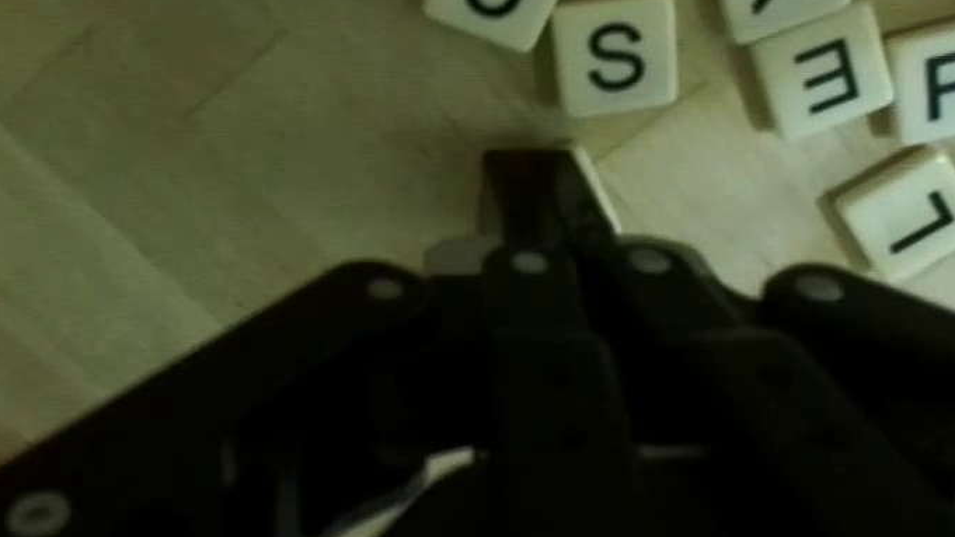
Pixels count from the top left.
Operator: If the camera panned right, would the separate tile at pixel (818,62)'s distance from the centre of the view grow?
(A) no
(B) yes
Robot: A
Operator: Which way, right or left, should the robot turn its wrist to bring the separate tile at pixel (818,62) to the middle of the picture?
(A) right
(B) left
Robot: A
